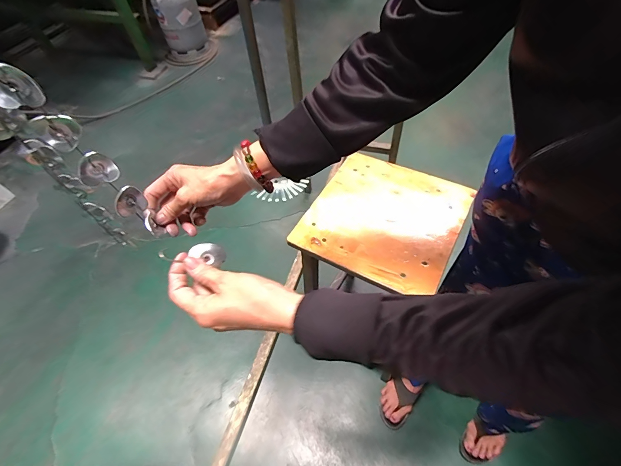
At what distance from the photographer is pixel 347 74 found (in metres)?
0.337

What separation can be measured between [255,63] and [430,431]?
1119 mm

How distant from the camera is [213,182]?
38.1 cm

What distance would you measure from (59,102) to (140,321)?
1.766 metres

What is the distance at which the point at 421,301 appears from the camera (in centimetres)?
26.7

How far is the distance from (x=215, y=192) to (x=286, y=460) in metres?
0.924

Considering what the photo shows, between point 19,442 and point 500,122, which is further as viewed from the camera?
point 500,122

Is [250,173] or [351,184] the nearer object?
[250,173]

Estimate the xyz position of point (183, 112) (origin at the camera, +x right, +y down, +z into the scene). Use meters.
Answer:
(-0.798, -0.755, 2.009)

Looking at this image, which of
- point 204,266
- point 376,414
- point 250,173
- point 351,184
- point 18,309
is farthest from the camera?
point 18,309

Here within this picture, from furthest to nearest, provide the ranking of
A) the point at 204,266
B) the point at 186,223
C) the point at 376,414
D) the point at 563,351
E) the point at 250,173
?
1. the point at 376,414
2. the point at 186,223
3. the point at 250,173
4. the point at 204,266
5. the point at 563,351

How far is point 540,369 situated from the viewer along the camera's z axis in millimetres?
203

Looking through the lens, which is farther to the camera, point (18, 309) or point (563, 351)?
point (18, 309)

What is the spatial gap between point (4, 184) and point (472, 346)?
91.71 inches

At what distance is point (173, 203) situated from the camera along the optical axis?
0.398m

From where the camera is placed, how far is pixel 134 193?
0.360 meters

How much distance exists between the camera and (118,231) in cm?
43.7

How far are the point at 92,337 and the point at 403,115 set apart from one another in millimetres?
1336

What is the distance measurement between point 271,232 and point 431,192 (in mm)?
851

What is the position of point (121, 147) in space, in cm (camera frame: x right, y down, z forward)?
(-106.4, -48.3, 180.5)

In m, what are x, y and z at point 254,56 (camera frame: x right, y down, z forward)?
(-0.125, -0.392, 0.714)

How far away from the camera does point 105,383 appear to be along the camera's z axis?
1.104m

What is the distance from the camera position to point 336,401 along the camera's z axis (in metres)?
1.046
